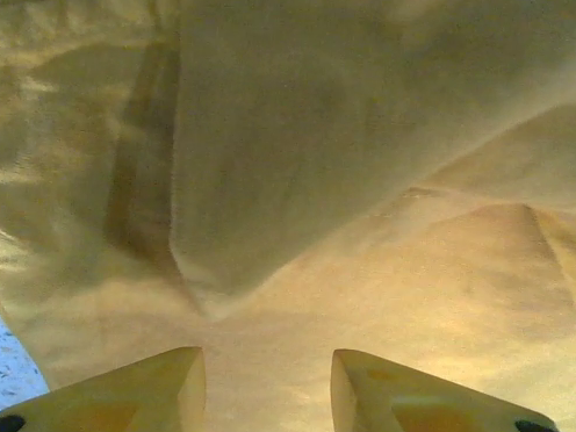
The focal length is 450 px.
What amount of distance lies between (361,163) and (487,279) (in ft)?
0.22

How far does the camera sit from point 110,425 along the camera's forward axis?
0.230ft

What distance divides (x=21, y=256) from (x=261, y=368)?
0.238 ft

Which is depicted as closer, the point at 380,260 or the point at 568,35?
the point at 568,35

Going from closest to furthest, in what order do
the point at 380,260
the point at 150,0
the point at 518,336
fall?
the point at 150,0 → the point at 380,260 → the point at 518,336

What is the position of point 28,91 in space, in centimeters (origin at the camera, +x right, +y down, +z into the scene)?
(-5.0, -2.4, 8.3)

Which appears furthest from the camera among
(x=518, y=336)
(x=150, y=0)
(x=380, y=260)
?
(x=518, y=336)

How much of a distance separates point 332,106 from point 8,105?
62mm

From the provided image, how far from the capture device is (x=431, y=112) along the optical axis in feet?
0.27

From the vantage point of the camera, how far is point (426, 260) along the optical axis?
0.12m

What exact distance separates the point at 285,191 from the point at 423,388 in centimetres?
4.1

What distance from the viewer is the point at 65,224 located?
0.10 meters

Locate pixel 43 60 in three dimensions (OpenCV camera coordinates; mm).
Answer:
(-45, -29, 80)

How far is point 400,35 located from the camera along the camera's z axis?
85mm

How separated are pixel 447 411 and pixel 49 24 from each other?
3.67 inches

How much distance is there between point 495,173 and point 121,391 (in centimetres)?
7.9

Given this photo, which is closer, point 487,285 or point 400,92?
point 400,92

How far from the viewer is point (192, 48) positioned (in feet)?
0.28

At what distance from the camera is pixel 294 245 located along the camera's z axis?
90 mm

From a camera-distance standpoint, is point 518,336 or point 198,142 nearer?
point 198,142

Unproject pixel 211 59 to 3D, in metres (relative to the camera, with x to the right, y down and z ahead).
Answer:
(-0.014, -0.030, 0.085)

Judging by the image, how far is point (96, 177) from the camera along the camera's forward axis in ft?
0.31

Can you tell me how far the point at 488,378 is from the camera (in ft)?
0.51
